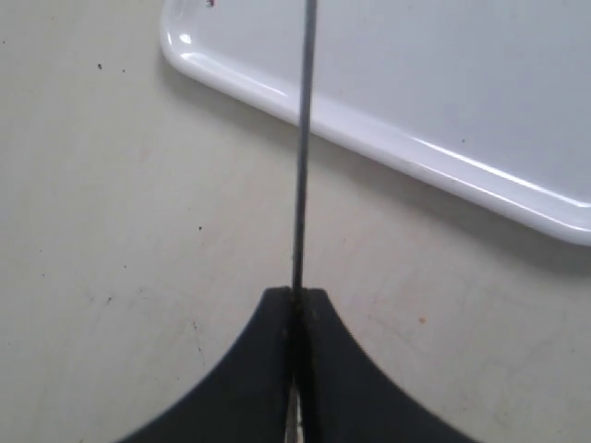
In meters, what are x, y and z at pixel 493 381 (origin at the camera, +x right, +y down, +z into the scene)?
(0.082, 0.074, 0.189)

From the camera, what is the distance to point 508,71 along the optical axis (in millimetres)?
197

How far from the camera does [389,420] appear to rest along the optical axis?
6.4cm

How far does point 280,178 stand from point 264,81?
53mm

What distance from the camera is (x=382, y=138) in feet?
0.693

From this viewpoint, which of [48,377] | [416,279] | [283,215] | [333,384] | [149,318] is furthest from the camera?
[48,377]

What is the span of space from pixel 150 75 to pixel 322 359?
234 millimetres

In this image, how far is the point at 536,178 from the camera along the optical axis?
0.620ft

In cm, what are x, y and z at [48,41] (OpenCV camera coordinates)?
(-16.3, -10.7, 30.6)

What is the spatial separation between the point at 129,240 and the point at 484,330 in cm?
19.2

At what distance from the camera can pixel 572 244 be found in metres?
0.184

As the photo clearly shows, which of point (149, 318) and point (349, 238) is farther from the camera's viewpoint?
point (149, 318)

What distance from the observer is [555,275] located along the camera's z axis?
7.28 inches

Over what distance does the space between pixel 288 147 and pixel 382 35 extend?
70 millimetres

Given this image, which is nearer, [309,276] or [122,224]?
[309,276]

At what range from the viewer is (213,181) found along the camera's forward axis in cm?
24.8

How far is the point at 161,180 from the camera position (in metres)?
0.261

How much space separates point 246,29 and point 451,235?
152 millimetres

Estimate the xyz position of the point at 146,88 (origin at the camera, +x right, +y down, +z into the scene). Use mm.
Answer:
(-88, -67, 271)

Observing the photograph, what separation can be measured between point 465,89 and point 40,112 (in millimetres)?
263

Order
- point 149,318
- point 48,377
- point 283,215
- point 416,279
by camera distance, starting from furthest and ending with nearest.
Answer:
1. point 48,377
2. point 149,318
3. point 283,215
4. point 416,279

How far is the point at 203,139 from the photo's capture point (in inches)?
9.96

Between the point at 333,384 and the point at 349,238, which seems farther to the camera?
the point at 349,238
